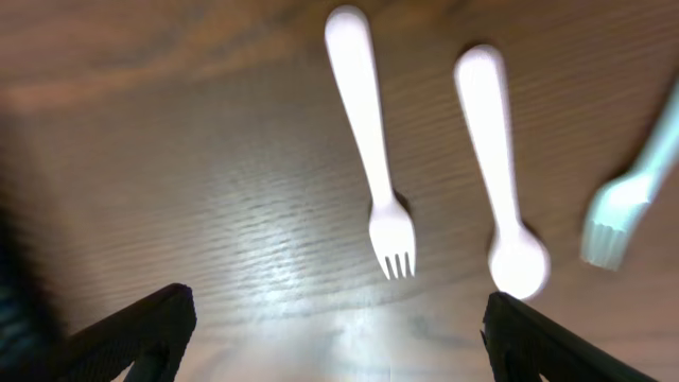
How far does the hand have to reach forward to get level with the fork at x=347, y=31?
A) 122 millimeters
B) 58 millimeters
A)
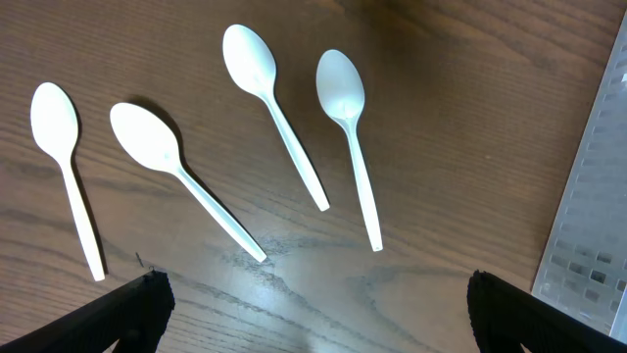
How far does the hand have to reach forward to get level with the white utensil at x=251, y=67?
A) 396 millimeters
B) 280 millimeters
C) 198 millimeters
C)
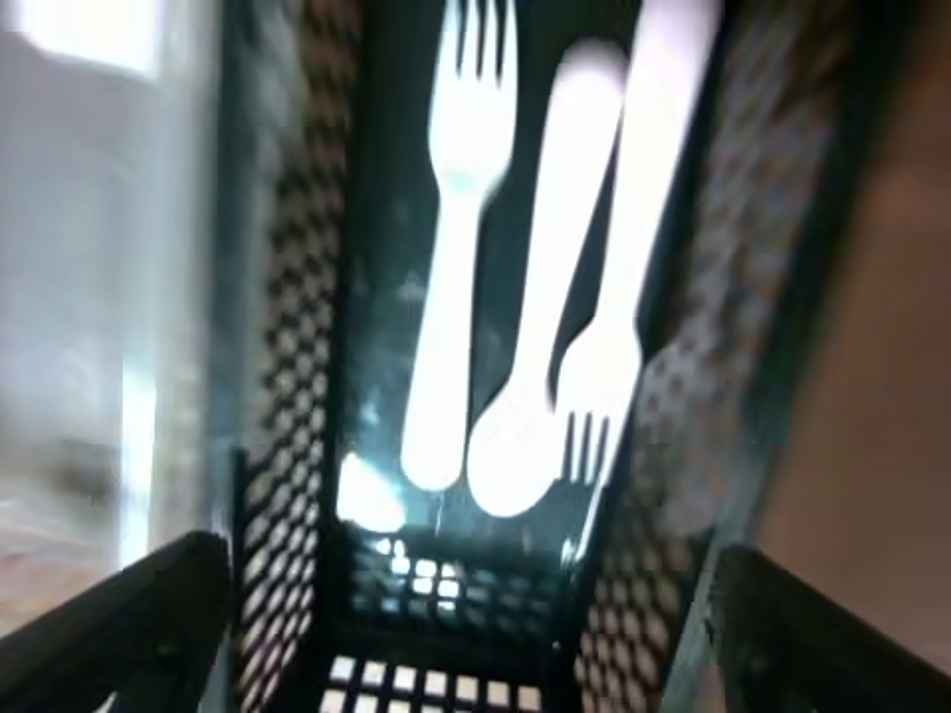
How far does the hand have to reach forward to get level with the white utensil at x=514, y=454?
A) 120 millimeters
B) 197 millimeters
A)
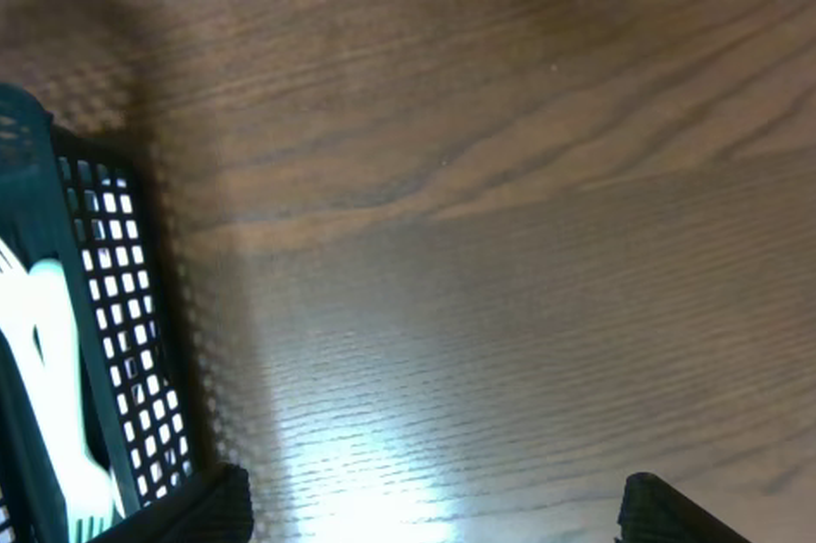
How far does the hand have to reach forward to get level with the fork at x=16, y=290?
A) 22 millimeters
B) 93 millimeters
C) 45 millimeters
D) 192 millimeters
D)
